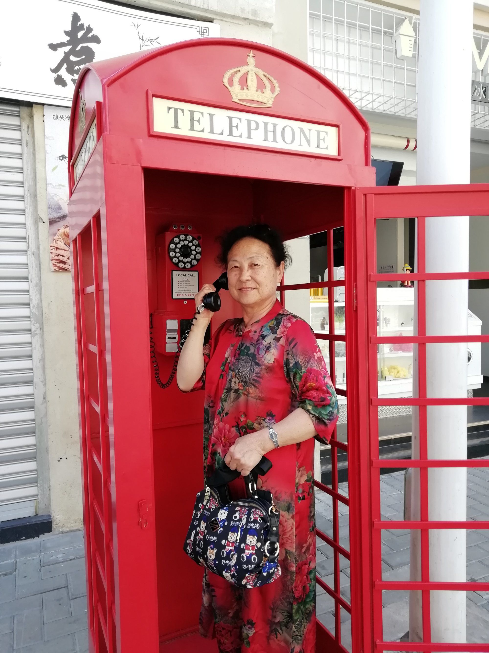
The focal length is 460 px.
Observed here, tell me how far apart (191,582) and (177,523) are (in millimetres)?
382

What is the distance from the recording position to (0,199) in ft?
13.3

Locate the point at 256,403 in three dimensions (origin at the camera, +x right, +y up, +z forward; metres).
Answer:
(0.05, -0.33, 1.95)

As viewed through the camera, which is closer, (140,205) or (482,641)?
(140,205)

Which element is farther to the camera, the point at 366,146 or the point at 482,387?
the point at 482,387

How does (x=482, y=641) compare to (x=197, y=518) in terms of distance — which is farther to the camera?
(x=482, y=641)

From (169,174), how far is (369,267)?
1.20 m

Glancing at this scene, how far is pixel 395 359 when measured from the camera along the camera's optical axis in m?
6.26

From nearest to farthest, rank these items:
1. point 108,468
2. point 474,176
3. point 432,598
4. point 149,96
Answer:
point 149,96 → point 108,468 → point 432,598 → point 474,176

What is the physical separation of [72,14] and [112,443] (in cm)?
393

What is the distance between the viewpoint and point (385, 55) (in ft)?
18.7

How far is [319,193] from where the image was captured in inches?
90.7

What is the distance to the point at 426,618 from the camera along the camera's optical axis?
2.06m

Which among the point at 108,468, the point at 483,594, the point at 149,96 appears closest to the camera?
the point at 149,96

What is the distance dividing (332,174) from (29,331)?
3.32 meters

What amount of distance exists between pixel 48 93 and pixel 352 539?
4.04 metres

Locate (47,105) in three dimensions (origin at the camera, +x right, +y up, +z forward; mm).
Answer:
(-1685, 1886, 3930)

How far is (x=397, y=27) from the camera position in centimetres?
559

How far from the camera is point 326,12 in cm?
526

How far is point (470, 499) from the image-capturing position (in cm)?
472

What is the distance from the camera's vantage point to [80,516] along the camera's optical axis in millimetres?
4234

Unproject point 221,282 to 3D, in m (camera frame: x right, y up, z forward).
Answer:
(-0.12, 0.22, 2.29)

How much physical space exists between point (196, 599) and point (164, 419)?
3.67 feet
